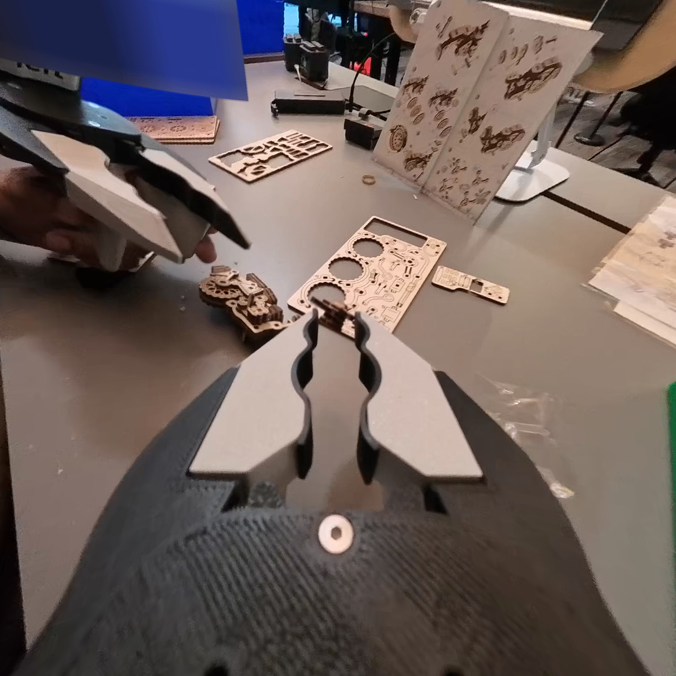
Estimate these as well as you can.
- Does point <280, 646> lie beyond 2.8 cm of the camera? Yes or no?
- yes
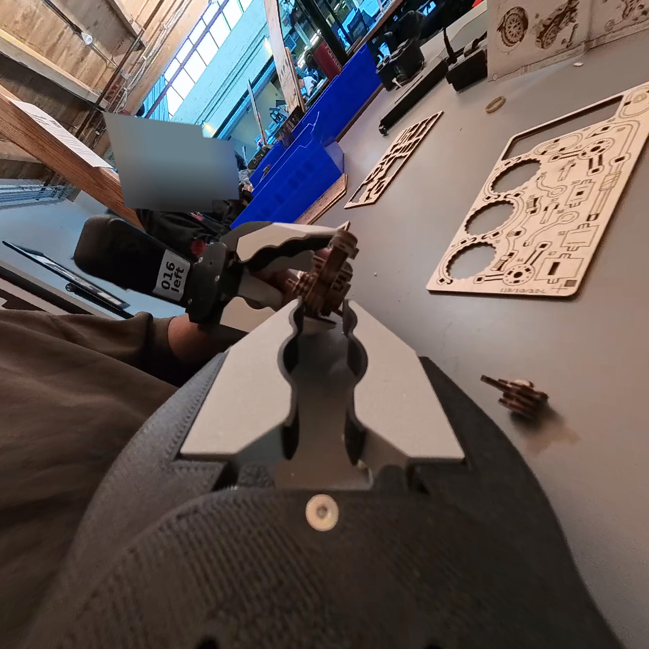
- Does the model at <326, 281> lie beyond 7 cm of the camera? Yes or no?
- yes
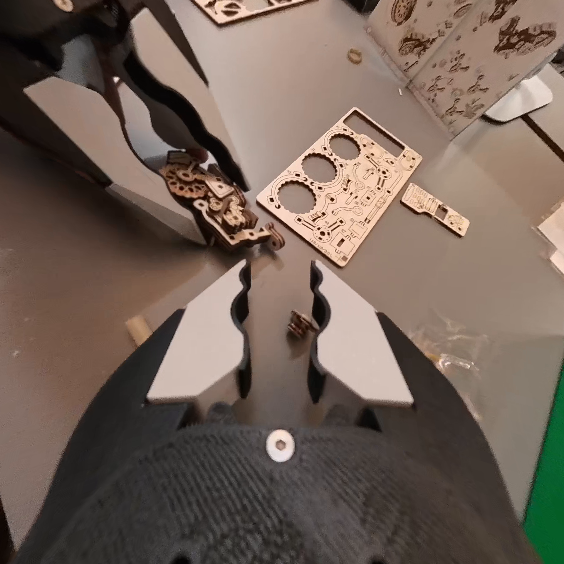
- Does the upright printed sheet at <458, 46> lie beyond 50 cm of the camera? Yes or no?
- no
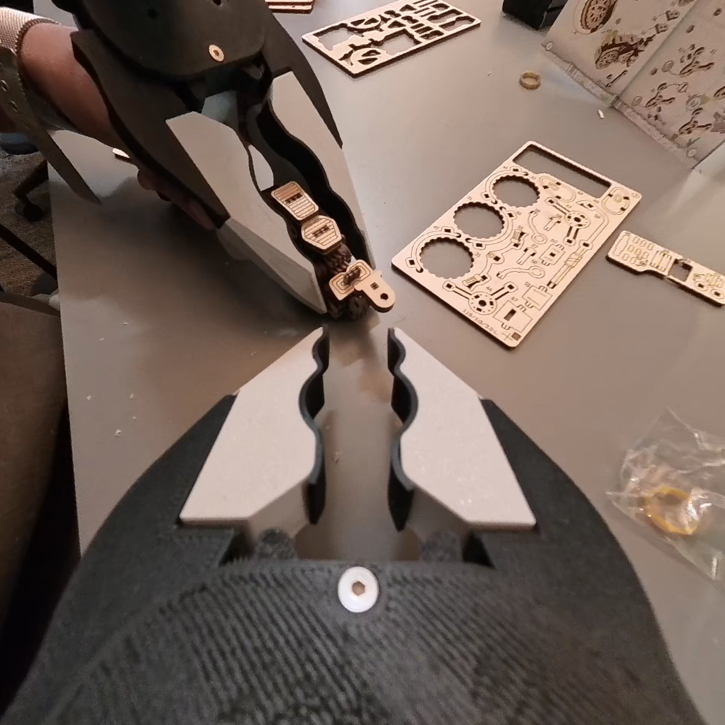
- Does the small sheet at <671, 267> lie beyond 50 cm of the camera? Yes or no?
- no
